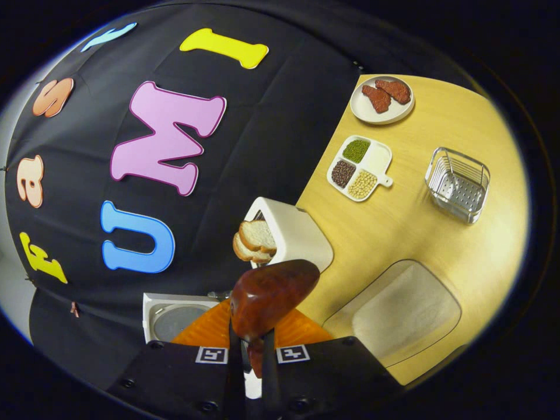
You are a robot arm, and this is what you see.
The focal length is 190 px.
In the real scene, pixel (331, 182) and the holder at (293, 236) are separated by 0.215 meters, point to point.
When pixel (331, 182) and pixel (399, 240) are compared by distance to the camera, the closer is pixel (399, 240).
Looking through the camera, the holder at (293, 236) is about 0.358 meters away.
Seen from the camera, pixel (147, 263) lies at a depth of 0.545 meters.
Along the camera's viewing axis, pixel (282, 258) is 0.334 meters out.
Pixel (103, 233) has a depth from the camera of 0.437 meters.
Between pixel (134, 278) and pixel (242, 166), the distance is 0.667 meters.
